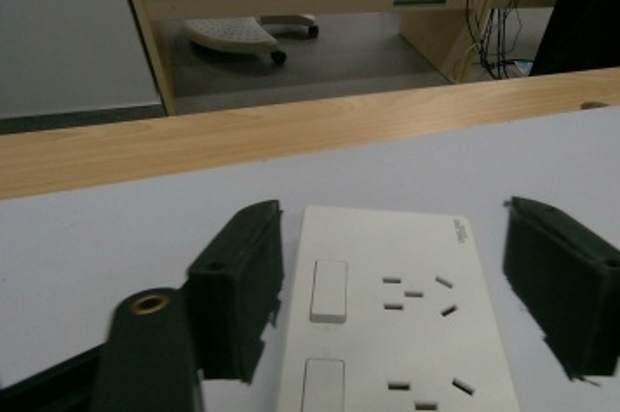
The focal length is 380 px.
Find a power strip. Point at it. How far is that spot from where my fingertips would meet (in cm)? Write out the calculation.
Where the fingertips would meet: pixel (390, 225), depth: about 11.2 cm
Power strip: pixel (394, 350), depth: about 14.0 cm
Forward = object depth - fingertip depth = 14.0 - 11.2 = 2.8 cm
Right of the fingertips: about 0.4 cm
Down from the fingertips: about 4.8 cm
Straight-line distance = sqrt(forward^2 + right^2 + down^2) = sqrt(2.8^2 + 0.4^2 + 4.8^2) = 5.6 cm
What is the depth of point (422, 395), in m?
0.13
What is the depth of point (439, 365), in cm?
13.8
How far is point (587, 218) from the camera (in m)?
0.24
